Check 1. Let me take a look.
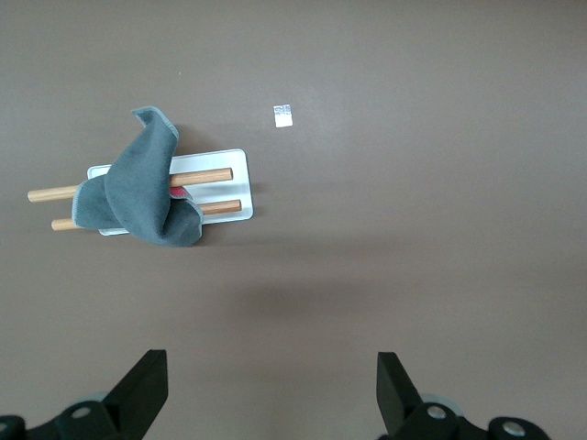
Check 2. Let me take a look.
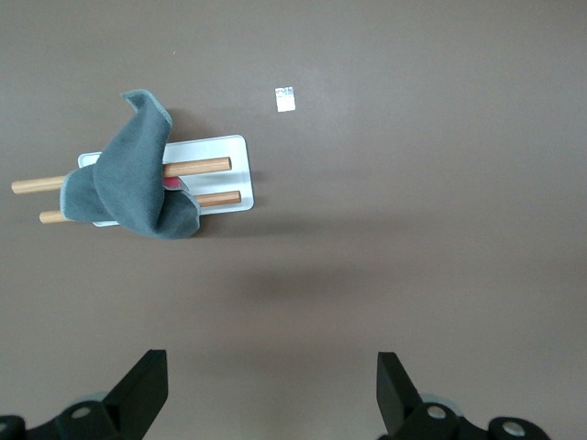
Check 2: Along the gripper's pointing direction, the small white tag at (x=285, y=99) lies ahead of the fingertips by 34.3 cm.
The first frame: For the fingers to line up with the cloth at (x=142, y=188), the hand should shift 16.0 cm left.
